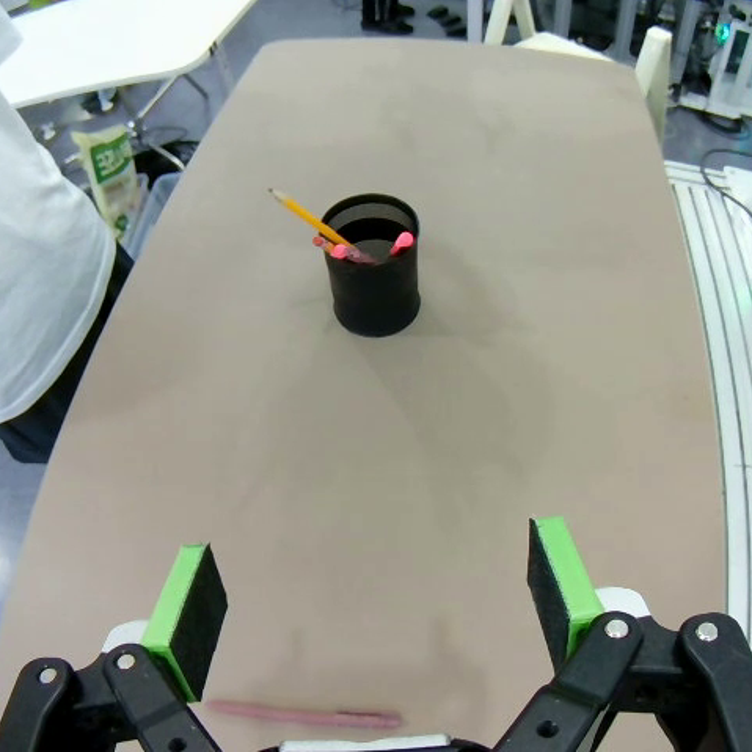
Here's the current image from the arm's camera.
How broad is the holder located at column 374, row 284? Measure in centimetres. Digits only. 7.3
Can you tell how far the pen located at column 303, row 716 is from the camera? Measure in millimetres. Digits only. 363
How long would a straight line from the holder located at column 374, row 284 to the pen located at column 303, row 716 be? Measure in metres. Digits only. 0.337
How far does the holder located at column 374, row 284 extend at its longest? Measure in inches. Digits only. 5.0
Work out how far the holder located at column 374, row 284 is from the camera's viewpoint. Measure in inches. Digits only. 17.9
